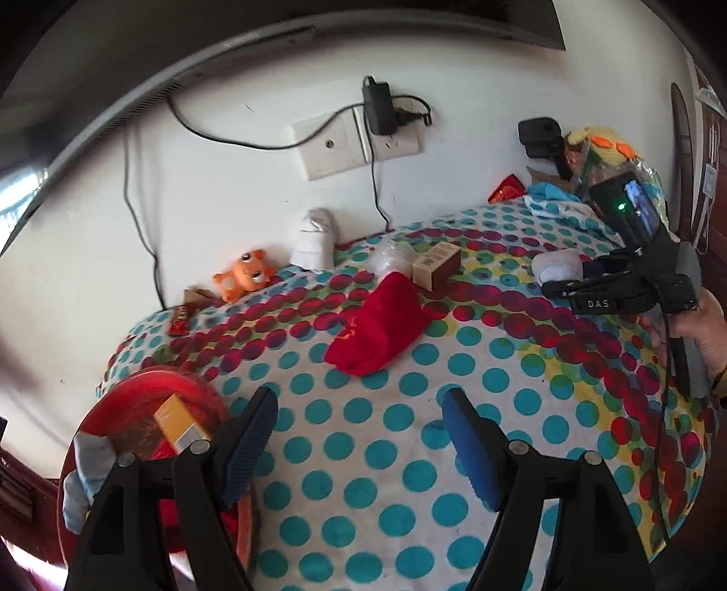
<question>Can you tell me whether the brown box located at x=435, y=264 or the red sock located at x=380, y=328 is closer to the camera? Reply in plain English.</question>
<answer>the red sock</answer>
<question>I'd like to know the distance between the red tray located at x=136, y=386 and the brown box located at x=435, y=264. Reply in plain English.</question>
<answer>I'd say 15.5 in.</answer>
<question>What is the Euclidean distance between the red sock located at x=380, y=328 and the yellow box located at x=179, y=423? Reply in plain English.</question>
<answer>Estimated: 7.3 in.</answer>
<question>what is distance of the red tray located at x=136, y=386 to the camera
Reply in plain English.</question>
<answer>It's 10.2 in away.</answer>
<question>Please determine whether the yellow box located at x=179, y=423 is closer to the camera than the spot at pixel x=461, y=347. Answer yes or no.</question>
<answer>yes</answer>
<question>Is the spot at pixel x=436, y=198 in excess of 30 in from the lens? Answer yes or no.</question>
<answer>no</answer>
